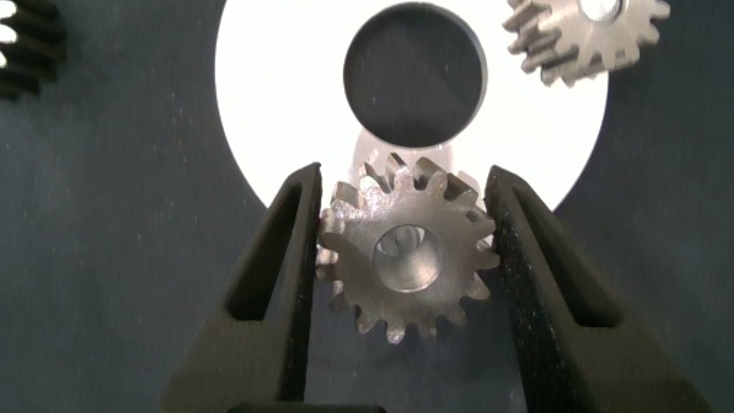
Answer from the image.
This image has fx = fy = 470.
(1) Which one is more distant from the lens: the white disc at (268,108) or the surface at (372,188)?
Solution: the white disc at (268,108)
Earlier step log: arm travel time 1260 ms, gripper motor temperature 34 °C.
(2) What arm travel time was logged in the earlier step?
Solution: 1260 ms
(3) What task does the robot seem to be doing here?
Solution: It seems to be picking up or placing a metal gear.
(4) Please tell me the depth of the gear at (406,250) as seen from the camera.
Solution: 11.6cm
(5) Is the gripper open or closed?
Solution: The gripper's fingers are partly open, with a gear between them.
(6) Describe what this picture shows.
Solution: A metal gear sits between two dark gripper fingers, with a white disc with a round hole, another gear and part of a dark toothed object on a dark surface.
